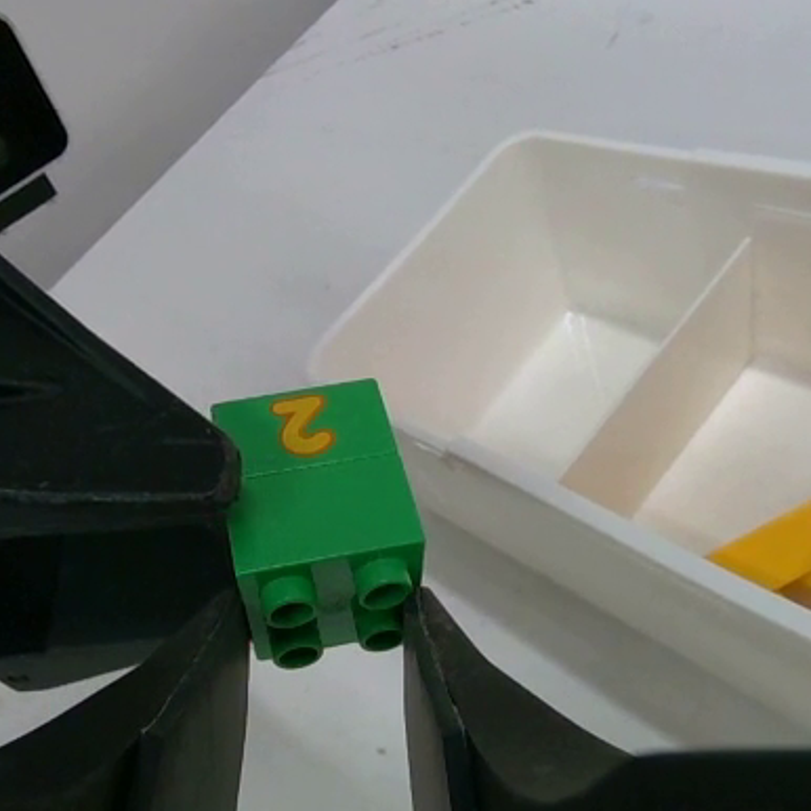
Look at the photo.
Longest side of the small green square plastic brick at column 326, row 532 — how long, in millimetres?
46 mm or so.
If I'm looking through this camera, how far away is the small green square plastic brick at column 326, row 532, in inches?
Its depth is about 5.3 in.
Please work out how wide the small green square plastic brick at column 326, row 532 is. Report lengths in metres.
About 0.031 m.
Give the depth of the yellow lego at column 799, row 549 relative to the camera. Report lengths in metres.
About 0.254 m from the camera.
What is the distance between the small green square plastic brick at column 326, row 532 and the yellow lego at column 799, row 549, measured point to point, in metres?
About 0.185 m, straight-line.
